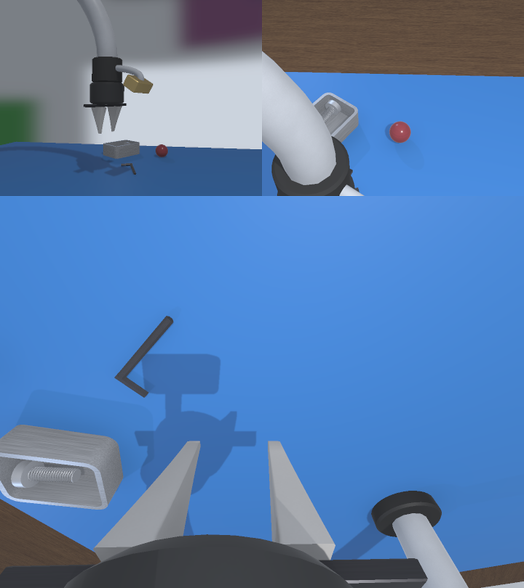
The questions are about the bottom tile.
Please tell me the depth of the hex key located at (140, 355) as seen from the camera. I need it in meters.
0.21 meters.
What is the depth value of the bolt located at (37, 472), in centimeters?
26 centimeters.
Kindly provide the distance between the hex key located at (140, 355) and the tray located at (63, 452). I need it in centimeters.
13 centimeters.
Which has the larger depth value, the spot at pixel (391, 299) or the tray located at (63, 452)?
The tray located at (63, 452).
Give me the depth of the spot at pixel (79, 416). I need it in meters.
0.25 meters.
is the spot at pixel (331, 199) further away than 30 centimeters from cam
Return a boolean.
False
